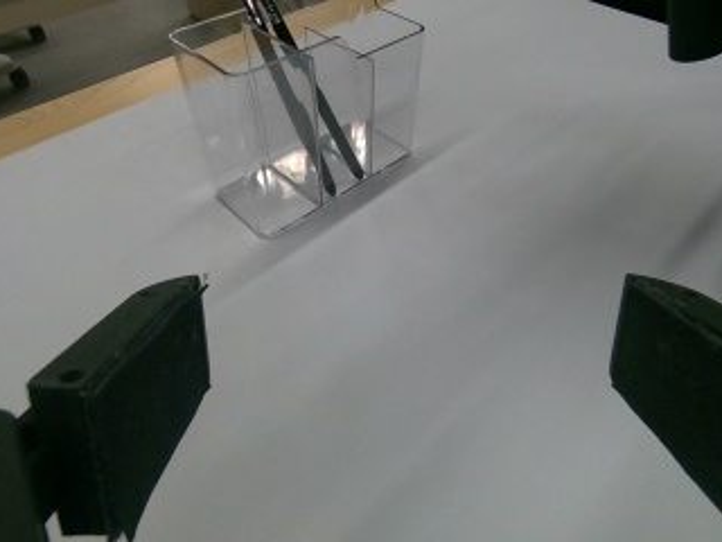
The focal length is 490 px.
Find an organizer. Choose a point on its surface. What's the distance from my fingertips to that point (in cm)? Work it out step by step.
Where the fingertips would meet: pixel (401, 303), depth ≈ 11.4 cm
Organizer: pixel (287, 102), depth ≈ 23.6 cm
Ahead = object depth − fingertip depth = 23.6 − 11.4 = 12.2 cm
Right of the fingertips ≈ -4.4 cm
Down from the fingertips ≈ -8.9 cm
Straight-line distance = √(ahead² + right² + down²) = √(12.2² + (-4.4)² + (-8.9)²) = 15.7 cm
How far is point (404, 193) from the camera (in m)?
0.314
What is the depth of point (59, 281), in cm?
26.6
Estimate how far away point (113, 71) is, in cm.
167.7
